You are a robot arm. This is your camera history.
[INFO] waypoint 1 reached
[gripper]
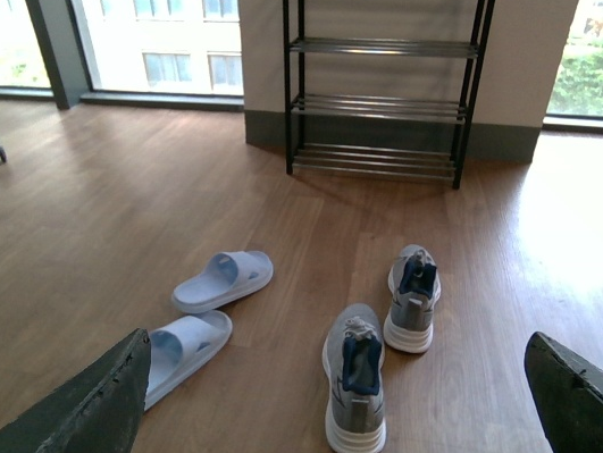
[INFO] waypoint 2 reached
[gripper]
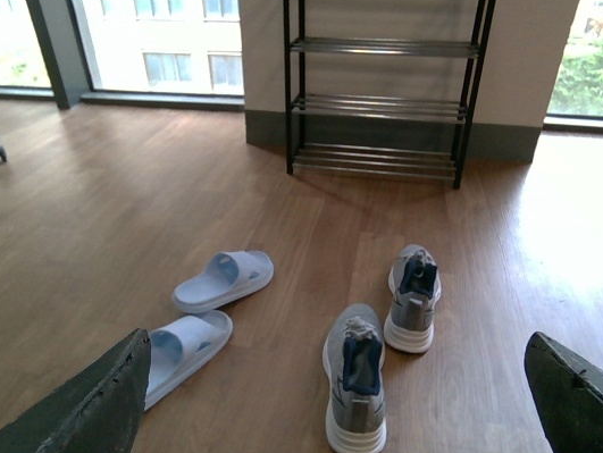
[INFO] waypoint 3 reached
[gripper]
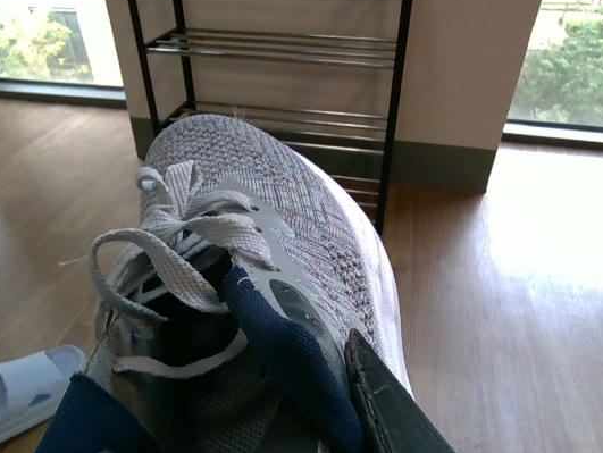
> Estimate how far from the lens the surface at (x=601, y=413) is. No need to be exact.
2 feet from the camera.
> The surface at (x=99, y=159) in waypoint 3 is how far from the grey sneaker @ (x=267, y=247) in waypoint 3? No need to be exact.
That's roughly 4 feet.
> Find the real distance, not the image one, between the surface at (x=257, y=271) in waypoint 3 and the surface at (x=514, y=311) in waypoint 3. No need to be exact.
roughly 3 feet
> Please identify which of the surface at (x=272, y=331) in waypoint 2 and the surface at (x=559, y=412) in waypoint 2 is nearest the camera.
It looks like the surface at (x=559, y=412) in waypoint 2 is nearer.
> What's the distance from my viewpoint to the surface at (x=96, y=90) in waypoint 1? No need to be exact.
Depth: 7 feet.
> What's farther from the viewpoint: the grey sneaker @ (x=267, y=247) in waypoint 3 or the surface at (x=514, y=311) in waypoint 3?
The surface at (x=514, y=311) in waypoint 3 is further away.
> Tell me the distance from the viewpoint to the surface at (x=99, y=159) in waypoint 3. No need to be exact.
4 feet.
